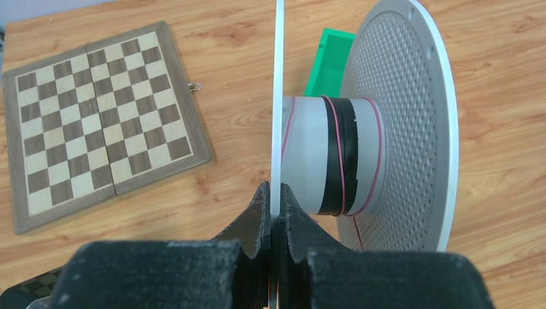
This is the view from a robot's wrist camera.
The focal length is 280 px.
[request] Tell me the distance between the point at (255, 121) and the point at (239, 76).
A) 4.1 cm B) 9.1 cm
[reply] B)
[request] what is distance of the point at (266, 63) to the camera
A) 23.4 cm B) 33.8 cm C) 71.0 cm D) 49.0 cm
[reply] D)
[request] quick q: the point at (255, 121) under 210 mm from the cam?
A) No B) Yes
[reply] A)
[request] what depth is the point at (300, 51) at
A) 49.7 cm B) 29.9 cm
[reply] A)
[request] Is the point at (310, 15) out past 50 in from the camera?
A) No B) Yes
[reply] A)
